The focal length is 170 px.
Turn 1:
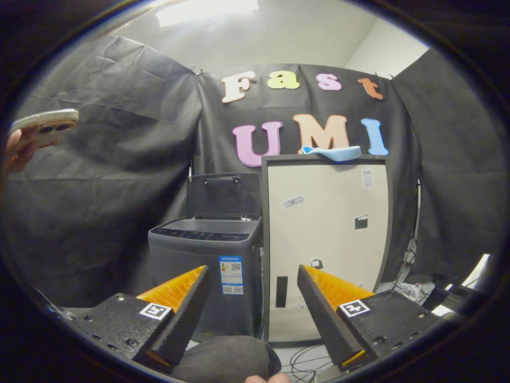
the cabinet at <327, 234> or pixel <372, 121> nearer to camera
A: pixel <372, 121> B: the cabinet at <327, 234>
B
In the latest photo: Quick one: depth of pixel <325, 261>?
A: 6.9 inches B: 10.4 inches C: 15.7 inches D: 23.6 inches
C
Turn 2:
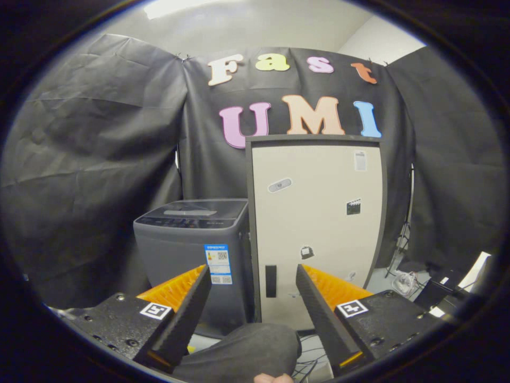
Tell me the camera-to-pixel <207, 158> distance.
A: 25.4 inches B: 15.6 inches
A
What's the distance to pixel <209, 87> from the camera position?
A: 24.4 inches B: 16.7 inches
A
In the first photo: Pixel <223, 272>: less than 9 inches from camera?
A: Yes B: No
B
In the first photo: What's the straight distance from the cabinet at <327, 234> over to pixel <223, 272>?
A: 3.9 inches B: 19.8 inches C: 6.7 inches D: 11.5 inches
D
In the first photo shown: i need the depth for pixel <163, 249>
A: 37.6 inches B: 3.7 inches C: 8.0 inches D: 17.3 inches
D
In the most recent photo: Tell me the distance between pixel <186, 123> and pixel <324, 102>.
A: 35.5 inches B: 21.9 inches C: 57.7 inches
B
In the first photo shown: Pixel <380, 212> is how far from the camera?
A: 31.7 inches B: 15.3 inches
B
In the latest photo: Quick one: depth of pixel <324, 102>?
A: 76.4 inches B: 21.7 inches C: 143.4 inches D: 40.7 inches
B
